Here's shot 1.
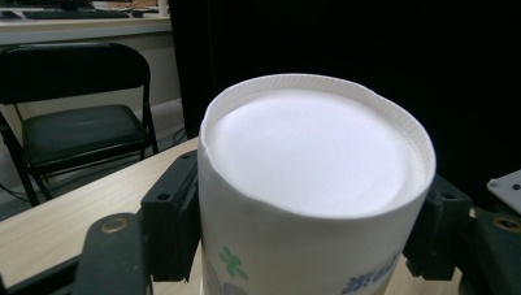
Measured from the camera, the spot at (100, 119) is 1150mm away.
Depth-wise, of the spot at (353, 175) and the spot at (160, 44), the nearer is the spot at (353, 175).
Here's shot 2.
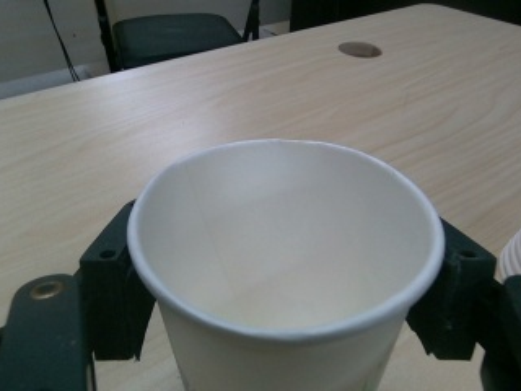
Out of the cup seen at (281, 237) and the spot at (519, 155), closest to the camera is the cup seen at (281, 237).
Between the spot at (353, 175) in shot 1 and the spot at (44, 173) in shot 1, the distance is 1135mm.
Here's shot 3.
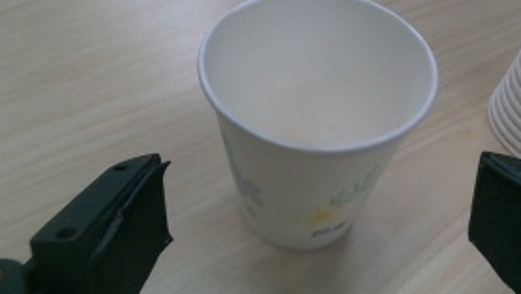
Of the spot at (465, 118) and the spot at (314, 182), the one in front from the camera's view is the spot at (314, 182).
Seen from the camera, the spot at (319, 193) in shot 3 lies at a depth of 122mm.
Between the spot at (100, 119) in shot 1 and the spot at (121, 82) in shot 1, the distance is 272mm.
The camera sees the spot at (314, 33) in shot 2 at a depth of 444mm.
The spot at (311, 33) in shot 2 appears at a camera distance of 443mm.
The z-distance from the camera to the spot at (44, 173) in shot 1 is 931mm.
